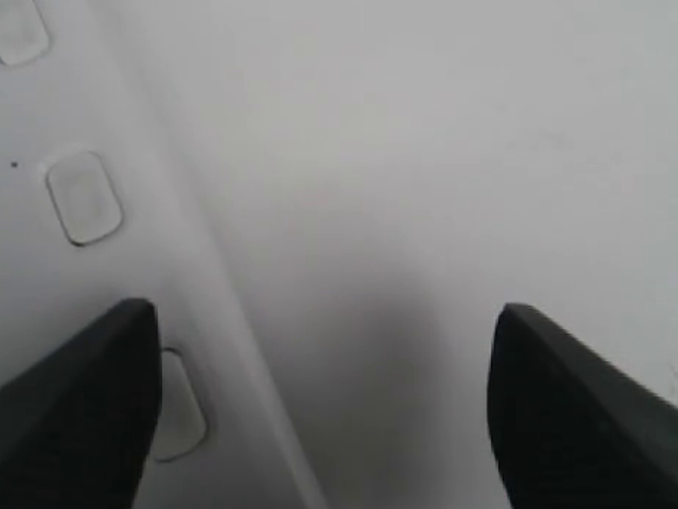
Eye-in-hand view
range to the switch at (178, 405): 131 millimeters
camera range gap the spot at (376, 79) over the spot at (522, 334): 54 millimeters
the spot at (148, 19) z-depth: 165 millimeters
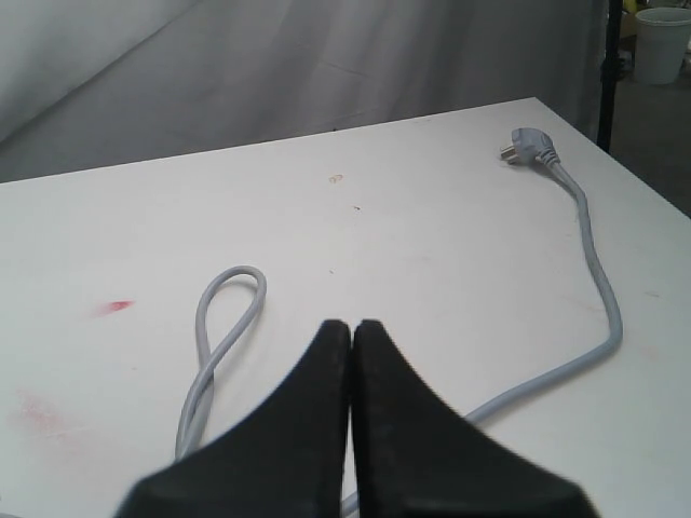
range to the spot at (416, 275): 414 millimeters
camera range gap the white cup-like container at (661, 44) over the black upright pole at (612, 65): 1560 millimeters
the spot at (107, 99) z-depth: 881 millimeters
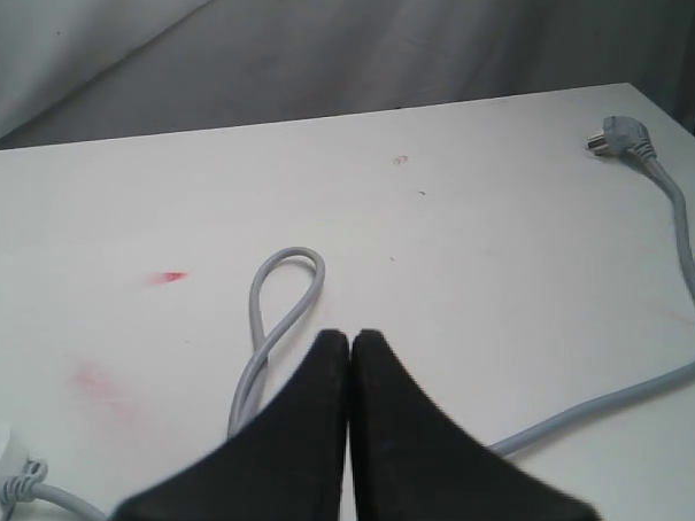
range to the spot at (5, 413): 344 millimeters
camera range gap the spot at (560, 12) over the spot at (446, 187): 354 millimeters
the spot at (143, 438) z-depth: 320 millimeters
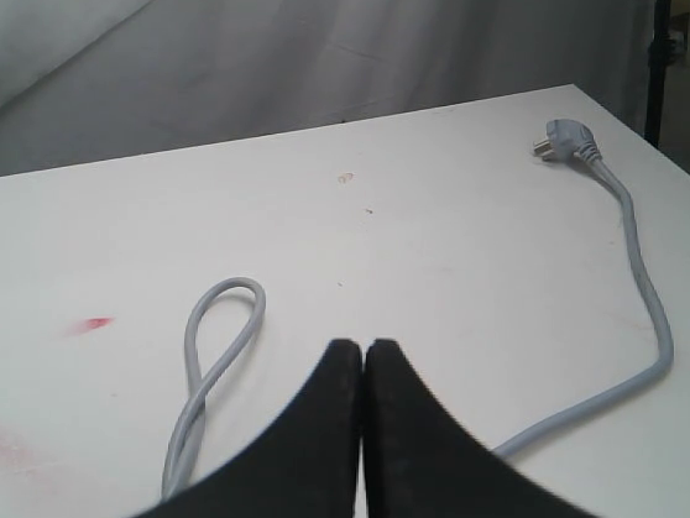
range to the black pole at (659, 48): 912 millimeters
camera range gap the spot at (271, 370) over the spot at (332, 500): 307 millimeters
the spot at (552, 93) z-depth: 666 millimeters
